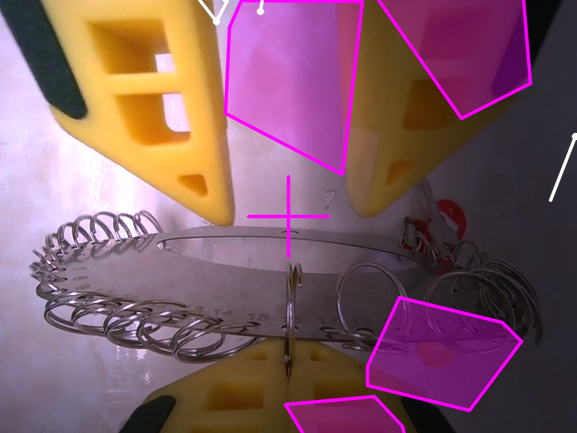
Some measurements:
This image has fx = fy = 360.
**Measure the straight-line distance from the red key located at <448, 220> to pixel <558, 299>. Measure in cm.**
8.4

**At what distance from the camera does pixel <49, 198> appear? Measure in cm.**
19.5

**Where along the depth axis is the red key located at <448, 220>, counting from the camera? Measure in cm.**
20.8

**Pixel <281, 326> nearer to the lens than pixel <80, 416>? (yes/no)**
Yes.

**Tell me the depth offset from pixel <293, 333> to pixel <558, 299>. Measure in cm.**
12.7

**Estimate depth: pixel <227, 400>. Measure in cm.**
7.2

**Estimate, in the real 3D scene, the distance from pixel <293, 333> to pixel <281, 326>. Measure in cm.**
0.5

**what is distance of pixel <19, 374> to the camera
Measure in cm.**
19.3

